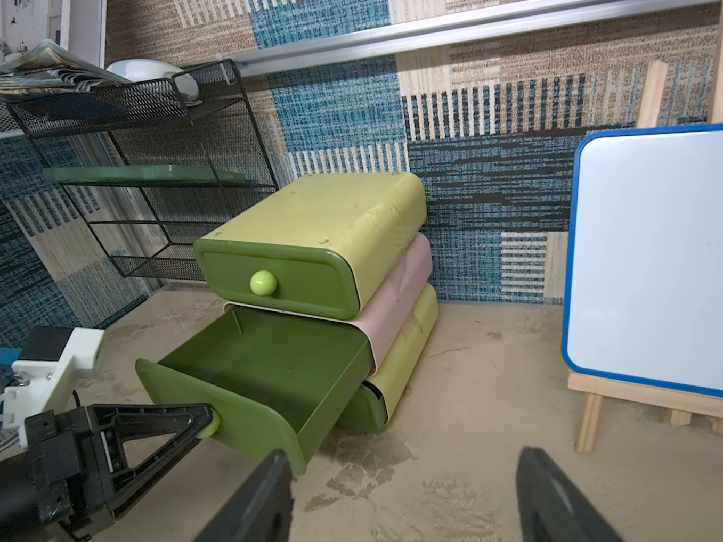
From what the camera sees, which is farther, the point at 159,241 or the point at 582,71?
the point at 159,241

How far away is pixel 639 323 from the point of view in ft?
0.97

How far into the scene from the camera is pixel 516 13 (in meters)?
0.40

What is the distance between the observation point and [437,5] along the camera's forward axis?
1.475 feet

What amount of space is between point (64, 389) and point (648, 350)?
0.48m

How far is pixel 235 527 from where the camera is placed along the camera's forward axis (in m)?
0.07

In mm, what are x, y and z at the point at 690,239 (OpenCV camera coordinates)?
(280, -25, 271)

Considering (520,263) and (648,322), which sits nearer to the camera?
(648,322)

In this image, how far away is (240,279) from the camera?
40.1cm

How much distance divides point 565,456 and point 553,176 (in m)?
0.35

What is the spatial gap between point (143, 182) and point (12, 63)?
0.18 meters

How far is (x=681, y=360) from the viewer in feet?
0.93

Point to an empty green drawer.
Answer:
(260, 372)

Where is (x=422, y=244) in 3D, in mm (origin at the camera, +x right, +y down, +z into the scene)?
(85, -34, 480)

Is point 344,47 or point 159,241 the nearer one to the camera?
point 344,47

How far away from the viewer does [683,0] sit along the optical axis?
0.34 metres

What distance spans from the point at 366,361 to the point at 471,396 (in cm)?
16.1

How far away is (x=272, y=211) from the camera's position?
430 mm
